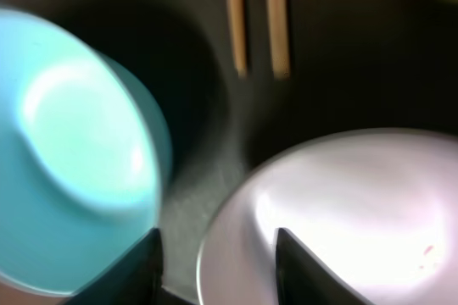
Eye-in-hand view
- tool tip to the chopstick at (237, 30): 9.0 cm
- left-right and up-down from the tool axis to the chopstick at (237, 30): 0.9 cm to the right; 6.9 cm up
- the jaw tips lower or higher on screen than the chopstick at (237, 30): lower
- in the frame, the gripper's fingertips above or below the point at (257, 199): below
